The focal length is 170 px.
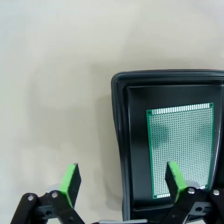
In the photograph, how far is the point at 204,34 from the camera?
15.6 cm

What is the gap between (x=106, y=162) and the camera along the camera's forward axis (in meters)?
0.19

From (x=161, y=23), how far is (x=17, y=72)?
173mm

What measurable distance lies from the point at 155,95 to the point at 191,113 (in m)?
0.05

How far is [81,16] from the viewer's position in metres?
0.16

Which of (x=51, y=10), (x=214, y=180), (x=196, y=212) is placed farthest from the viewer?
(x=214, y=180)

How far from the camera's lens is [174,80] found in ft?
0.47

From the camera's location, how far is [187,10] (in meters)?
0.15

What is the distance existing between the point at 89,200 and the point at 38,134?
108mm

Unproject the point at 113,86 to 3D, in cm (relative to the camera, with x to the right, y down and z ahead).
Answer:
(0.1, -2.2, 14.2)

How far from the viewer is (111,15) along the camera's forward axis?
16.0 cm

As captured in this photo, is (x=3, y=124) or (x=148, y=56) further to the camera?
(x=3, y=124)

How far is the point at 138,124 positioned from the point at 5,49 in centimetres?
18.7

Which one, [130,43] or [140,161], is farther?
[140,161]

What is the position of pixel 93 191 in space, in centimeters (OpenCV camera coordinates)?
(-2.5, 10.3, 20.2)

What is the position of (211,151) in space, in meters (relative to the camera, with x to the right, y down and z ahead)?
(0.123, 0.050, 0.181)

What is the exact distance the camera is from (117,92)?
144mm

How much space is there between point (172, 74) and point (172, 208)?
10.5 centimetres

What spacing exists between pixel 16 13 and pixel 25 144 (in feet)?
0.55

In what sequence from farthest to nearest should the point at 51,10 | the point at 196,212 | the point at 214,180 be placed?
1. the point at 214,180
2. the point at 51,10
3. the point at 196,212

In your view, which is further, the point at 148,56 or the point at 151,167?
the point at 151,167

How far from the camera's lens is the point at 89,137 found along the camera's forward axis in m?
0.19

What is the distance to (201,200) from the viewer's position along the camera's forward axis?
8.6cm
